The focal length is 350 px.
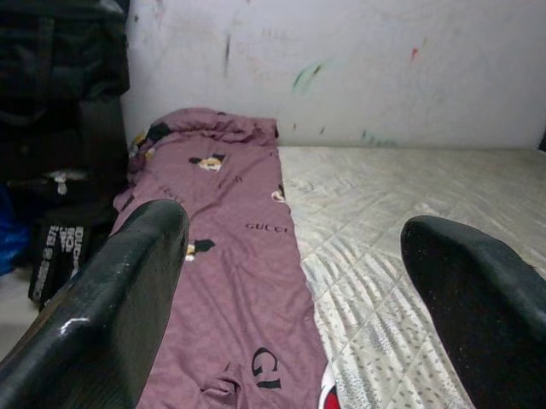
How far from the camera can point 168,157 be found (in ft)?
3.774

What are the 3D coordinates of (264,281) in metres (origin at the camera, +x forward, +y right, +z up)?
(0.654, -0.017, -0.148)

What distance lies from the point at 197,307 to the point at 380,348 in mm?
310

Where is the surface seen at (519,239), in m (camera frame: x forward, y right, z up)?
(0.874, 0.625, -0.092)

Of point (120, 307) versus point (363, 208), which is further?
point (363, 208)

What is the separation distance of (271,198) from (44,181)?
66.9cm

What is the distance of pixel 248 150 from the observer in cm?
122.9

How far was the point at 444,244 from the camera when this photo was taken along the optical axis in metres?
0.081

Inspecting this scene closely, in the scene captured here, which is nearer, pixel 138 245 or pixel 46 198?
pixel 138 245

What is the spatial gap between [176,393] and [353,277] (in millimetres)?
402

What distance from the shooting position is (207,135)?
1277 millimetres

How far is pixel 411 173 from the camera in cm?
123.8

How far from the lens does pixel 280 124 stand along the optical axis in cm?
139.7

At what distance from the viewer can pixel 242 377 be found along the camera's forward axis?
41.5 cm

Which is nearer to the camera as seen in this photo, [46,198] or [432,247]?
[432,247]

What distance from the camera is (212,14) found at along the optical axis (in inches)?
47.04

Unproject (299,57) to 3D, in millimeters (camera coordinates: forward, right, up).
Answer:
(1296, 97, 547)

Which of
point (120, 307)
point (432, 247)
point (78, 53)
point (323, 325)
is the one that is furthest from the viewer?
point (78, 53)

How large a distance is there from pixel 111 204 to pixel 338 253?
29.72 inches

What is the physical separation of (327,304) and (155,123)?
962 mm

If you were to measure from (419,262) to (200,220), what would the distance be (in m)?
0.769

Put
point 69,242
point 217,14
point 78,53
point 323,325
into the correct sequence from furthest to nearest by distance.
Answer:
1. point 217,14
2. point 69,242
3. point 78,53
4. point 323,325

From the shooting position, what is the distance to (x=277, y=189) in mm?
993
